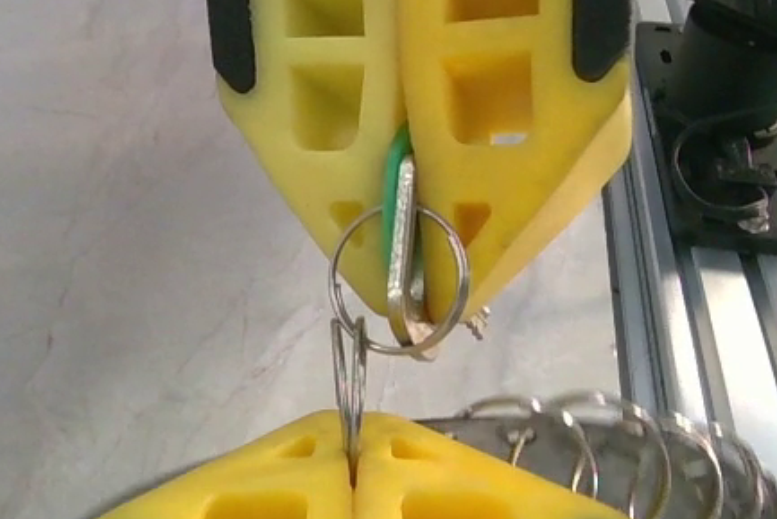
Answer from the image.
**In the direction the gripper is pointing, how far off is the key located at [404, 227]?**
0.6 centimeters

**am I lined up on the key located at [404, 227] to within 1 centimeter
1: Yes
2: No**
2: No

